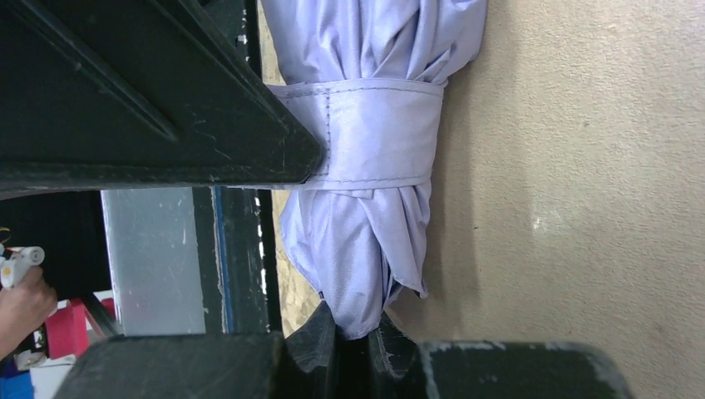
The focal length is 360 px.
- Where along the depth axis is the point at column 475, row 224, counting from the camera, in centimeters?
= 13.8
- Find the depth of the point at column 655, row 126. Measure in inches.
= 3.8
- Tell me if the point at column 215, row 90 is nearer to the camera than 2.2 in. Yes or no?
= no
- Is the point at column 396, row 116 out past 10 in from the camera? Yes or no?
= no
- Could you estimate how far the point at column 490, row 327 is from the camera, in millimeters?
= 138
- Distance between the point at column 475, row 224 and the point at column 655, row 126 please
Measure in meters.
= 0.062
